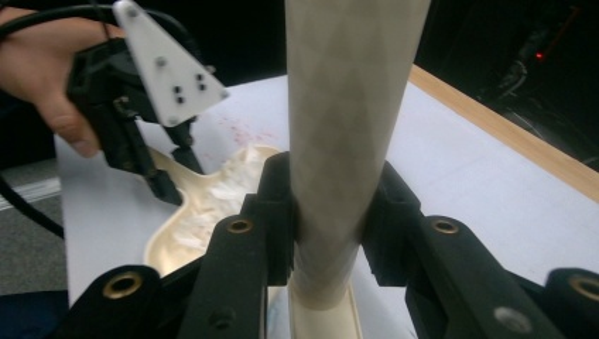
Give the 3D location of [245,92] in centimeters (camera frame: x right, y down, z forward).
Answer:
(-7.8, -11.1, 44.6)

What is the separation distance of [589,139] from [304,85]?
199.6cm

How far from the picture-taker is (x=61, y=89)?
0.665ft

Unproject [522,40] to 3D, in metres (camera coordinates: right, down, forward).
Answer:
(1.116, -0.646, 1.524)

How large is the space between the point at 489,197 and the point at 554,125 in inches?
69.77

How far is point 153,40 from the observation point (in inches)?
6.59

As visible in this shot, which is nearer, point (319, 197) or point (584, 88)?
point (319, 197)

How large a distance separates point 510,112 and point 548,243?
182.6 centimetres

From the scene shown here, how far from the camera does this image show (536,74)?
5.423 ft

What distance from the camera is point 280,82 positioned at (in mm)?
474

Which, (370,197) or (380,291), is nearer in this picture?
(370,197)

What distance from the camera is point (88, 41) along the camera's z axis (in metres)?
0.212

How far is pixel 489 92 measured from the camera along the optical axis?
5.466 feet

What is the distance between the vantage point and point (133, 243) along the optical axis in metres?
0.256

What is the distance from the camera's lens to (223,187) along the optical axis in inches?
11.44

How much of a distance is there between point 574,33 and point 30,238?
2470mm

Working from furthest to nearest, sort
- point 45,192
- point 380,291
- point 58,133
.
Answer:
point 45,192, point 380,291, point 58,133
